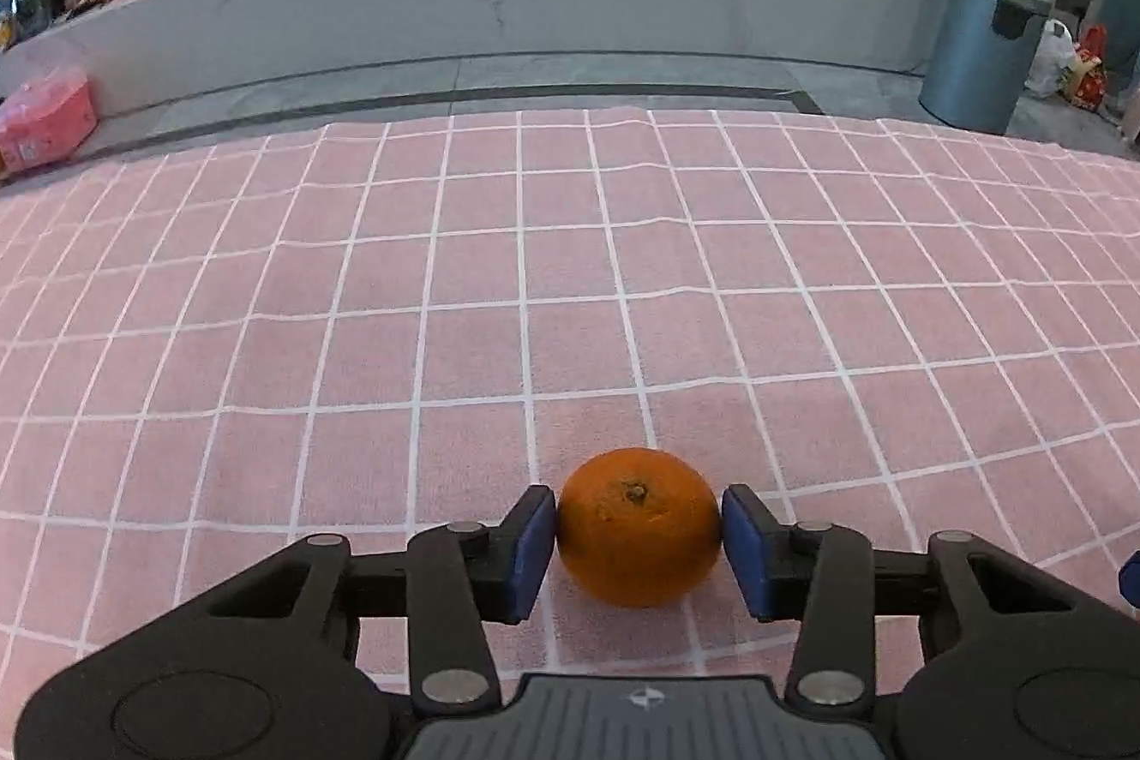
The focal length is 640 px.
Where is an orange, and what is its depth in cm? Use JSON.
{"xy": [639, 528], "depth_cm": 14.9}
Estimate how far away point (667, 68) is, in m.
1.40
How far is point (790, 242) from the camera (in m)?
0.29
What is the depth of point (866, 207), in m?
0.32
